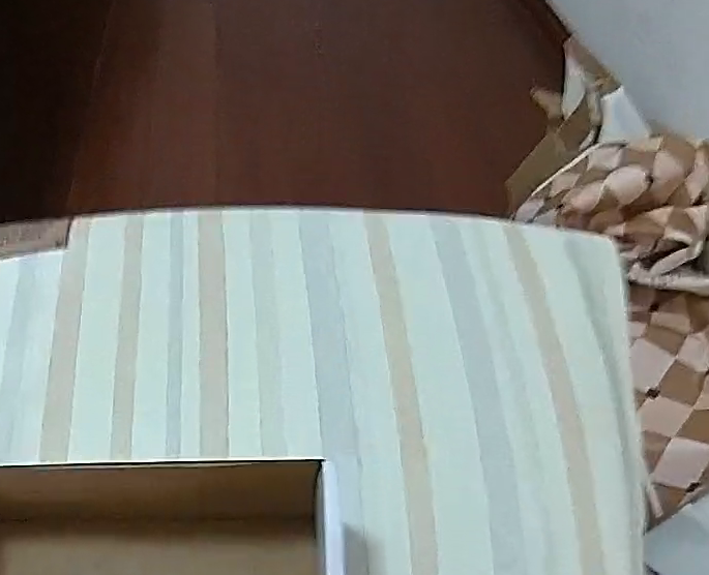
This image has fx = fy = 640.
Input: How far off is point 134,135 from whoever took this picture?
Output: 1111 mm
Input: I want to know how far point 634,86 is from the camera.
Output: 1063 mm
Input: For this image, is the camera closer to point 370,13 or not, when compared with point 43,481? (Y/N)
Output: N
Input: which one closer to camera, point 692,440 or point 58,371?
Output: Point 58,371
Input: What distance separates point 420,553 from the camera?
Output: 273 mm
